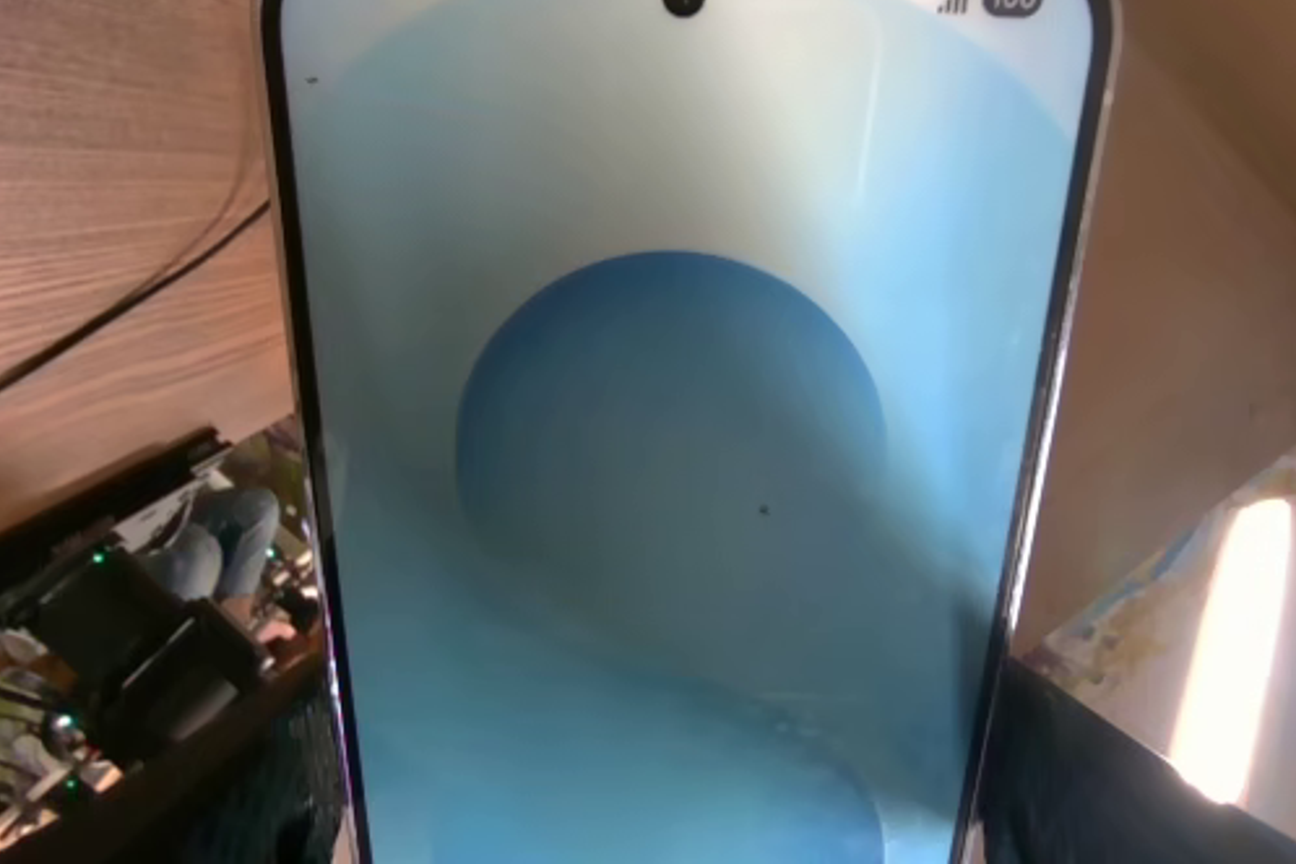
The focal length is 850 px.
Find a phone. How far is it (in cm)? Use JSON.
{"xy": [680, 160], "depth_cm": 6.9}
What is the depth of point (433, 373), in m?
0.07
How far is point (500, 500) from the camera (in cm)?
7.9
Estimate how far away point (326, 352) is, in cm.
7.5
